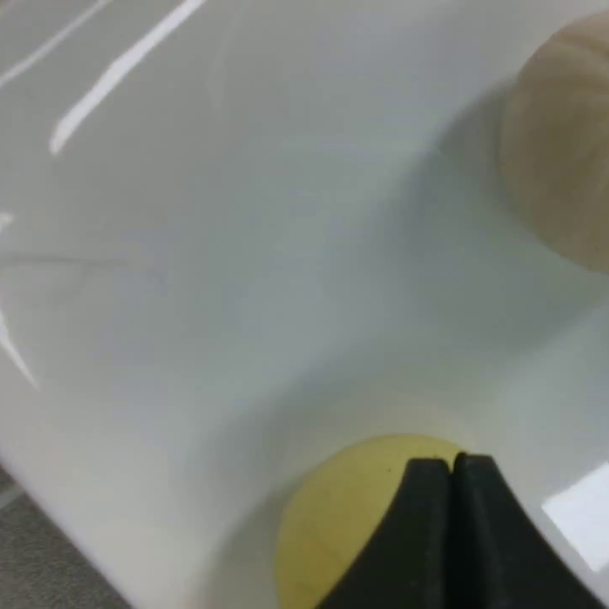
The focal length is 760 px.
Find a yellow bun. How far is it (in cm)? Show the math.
Position in the image: (342, 515)
Edges: (276, 577), (415, 435)
Size in the image = √((415 − 276)² + (577 − 435)²) = 199 px
Physical size ≈ 4.3 cm
Distance from the camera = focal length × physical size ÷ size in the image = 760 × 4.3 ÷ 199 = 16.4 cm
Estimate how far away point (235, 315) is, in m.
0.163
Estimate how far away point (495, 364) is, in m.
0.177
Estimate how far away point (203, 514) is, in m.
0.168
